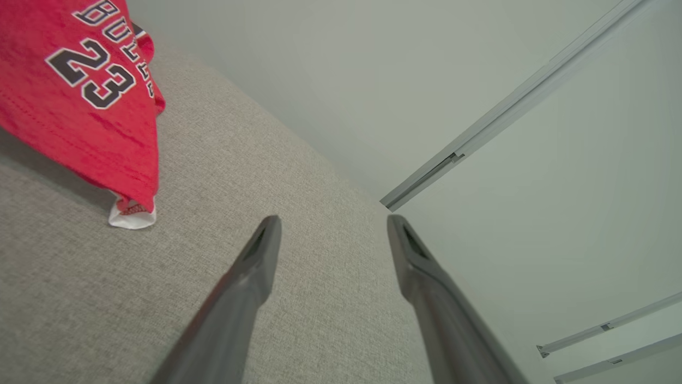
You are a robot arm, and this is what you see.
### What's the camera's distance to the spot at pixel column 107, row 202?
16 cm

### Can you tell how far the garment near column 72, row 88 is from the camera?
14 cm

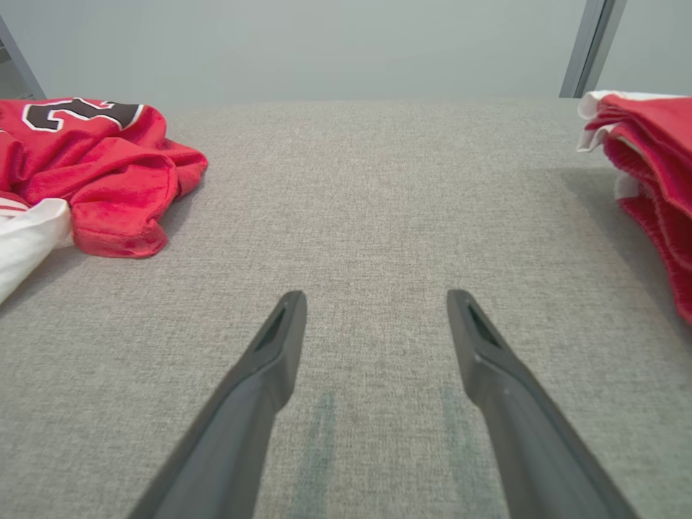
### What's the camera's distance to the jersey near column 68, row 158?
24 cm

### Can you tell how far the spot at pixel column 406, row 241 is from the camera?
19 cm

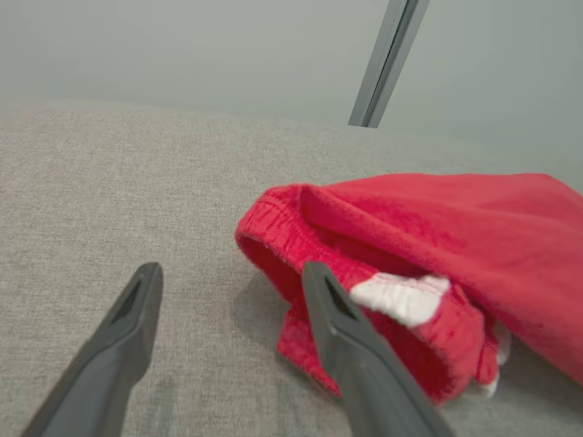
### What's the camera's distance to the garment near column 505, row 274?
14 cm

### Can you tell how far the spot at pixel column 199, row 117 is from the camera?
34 cm

